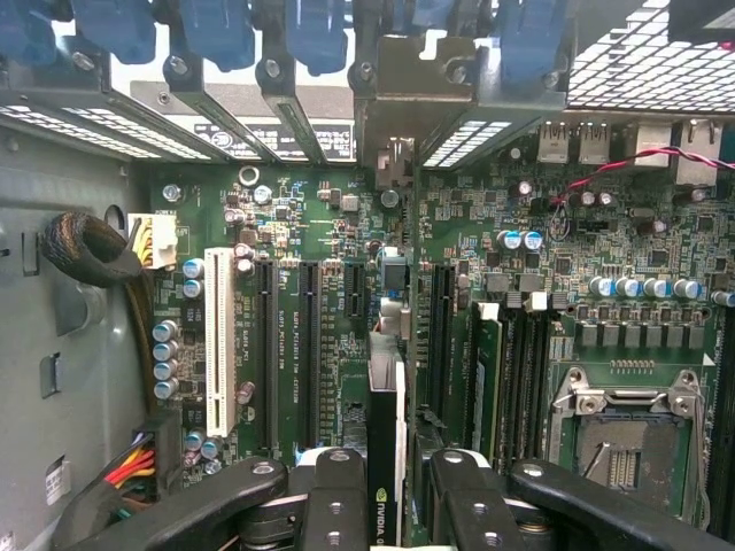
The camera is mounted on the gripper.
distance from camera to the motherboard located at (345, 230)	0.211 m
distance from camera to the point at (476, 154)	0.164 m
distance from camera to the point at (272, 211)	0.209 m
